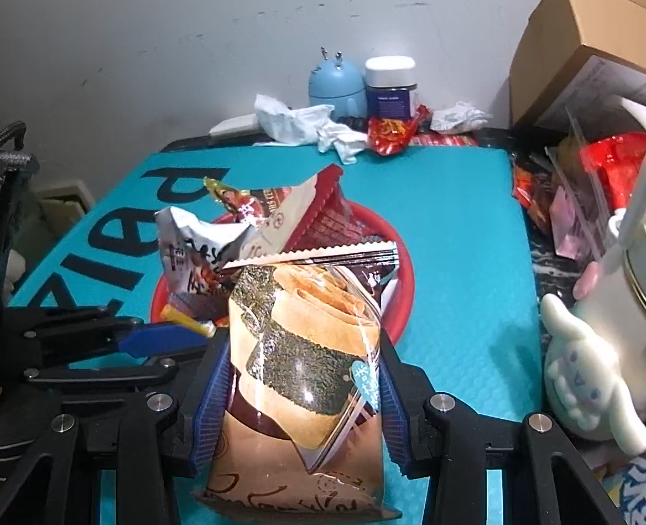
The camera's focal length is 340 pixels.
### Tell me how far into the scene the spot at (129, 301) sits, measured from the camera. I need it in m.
0.303 m

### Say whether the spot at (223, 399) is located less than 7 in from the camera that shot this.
yes

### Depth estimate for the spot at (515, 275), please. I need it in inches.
9.5 in

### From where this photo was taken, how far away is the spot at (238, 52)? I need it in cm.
45.8 cm

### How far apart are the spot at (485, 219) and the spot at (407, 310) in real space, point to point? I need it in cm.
16.2 cm

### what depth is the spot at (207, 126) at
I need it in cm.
57.7 cm

